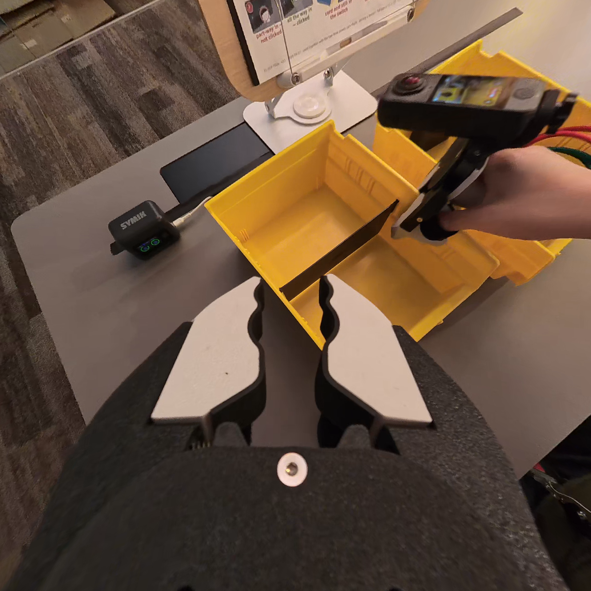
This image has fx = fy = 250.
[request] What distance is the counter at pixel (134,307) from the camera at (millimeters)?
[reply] roughly 383mm
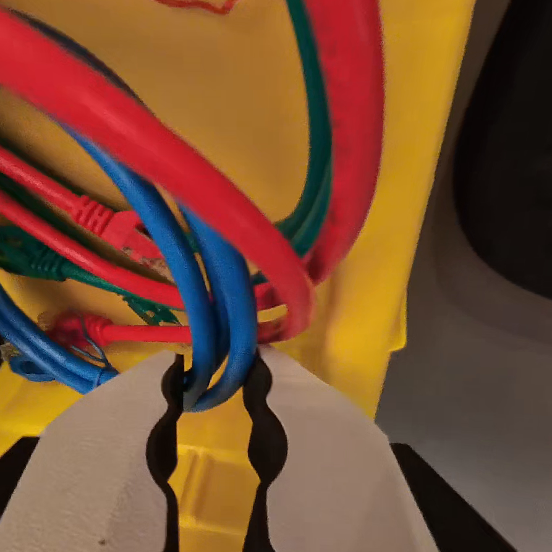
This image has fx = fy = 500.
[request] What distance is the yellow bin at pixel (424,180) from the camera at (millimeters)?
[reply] roughly 98mm
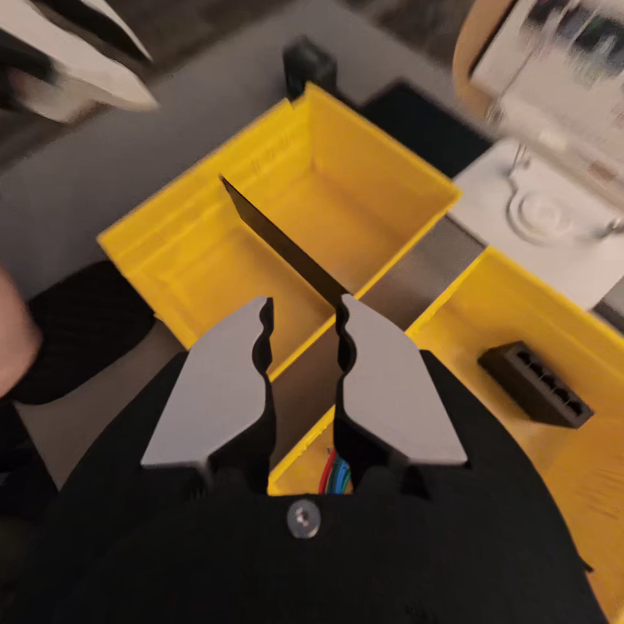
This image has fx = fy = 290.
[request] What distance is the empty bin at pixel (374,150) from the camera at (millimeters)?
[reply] roughly 319mm
